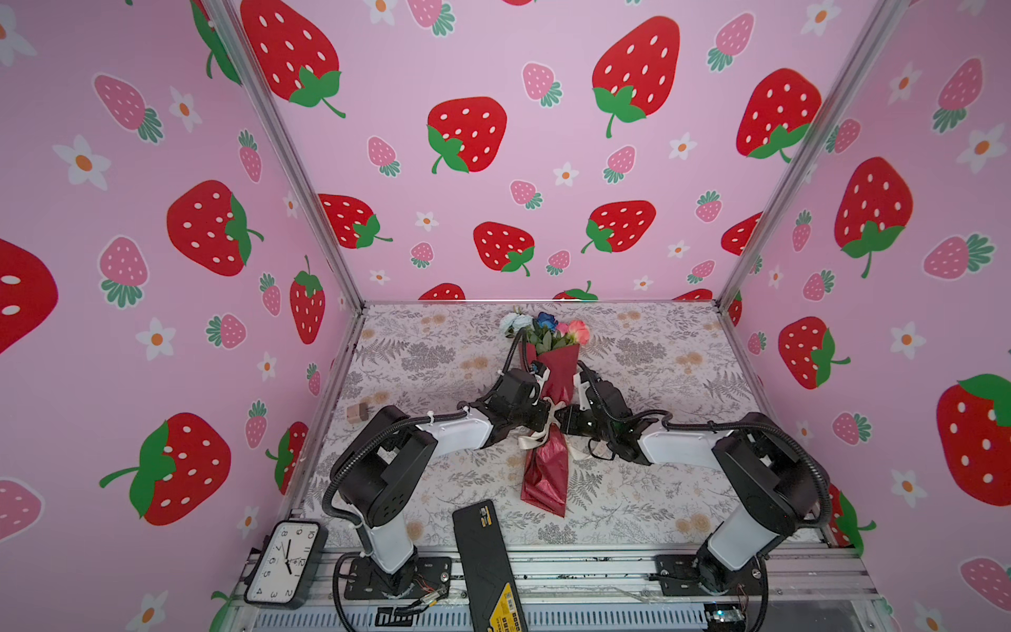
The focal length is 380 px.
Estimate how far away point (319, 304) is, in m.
1.064
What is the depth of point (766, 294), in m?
1.063
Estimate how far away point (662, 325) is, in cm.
119.3
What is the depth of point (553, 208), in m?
1.034
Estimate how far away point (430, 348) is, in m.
1.132
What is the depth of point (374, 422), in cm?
51.6
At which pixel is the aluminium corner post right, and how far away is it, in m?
(726, 296), 1.242 m
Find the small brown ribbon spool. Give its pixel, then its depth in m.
(362, 409), 0.988 m
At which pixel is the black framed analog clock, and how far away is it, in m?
(289, 550), 0.763 m
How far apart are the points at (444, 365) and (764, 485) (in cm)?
81.9
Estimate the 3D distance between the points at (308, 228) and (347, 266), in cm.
16.5
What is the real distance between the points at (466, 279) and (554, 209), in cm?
35.9
